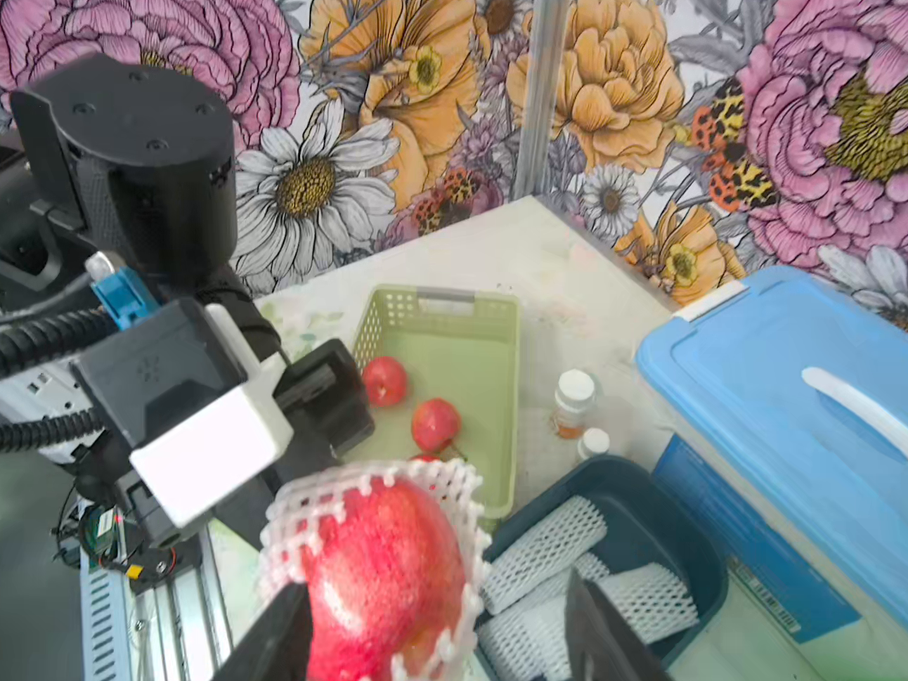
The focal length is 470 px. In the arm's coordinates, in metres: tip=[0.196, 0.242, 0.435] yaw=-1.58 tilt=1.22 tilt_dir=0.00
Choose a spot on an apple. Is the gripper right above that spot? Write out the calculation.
Apple: pixel (384, 583)
Spot straight below the gripper: (444, 660)
Error right in the picture ≈ -0.016 m
Error up in the picture ≈ 0.015 m
Picture right, in the arm's axes = (cos(yaw), sin(yaw)) = (cos(-1.58), sin(-1.58)) = (-0.009, -1.000)
Picture up, in the arm's axes = (-sin(yaw), cos(yaw)) = (1.000, -0.009)
Move = error right × picture right + error up × picture up = -0.016 × (-0.009, -1.000) + 0.015 × (1.000, -0.009) = (0.015, 0.016) m
Goal = tip + move = (0.196, 0.242) + (0.015, 0.016) = (0.211, 0.258) m
Length of the move = √(0.015² + 0.016²) = 0.022 m
Lined up (within 0.02 m)? 0.022 ≥ 0.02, so no
